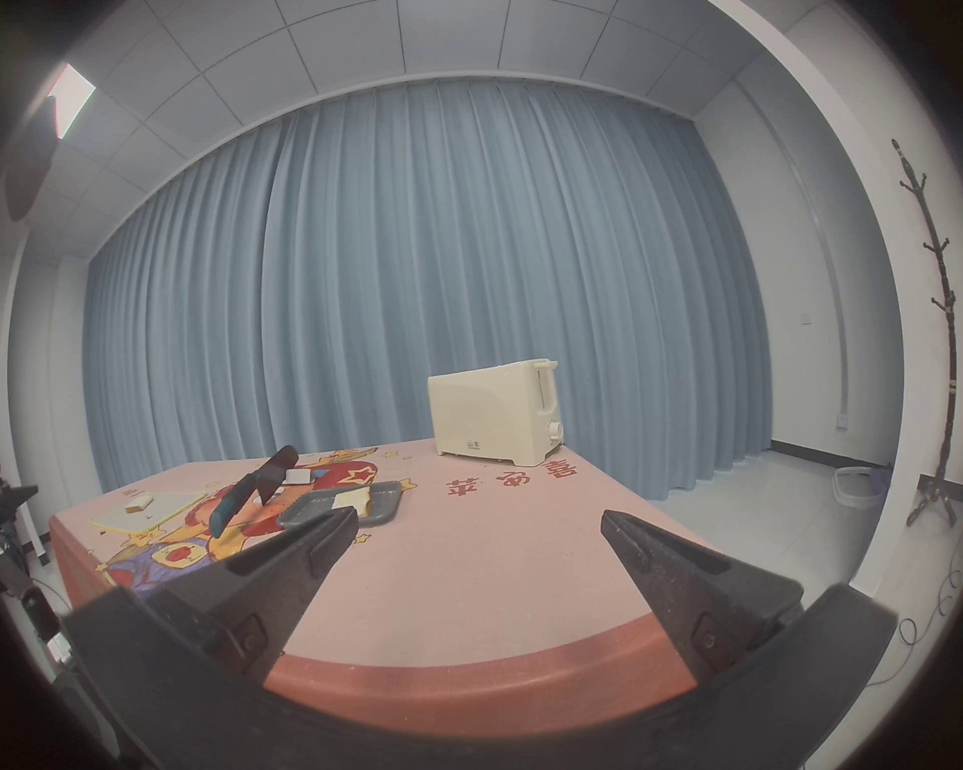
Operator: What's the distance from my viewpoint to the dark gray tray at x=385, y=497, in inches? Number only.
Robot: 12.9
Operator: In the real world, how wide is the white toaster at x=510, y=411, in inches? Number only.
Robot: 5.8
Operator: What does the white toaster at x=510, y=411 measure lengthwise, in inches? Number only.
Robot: 9.3
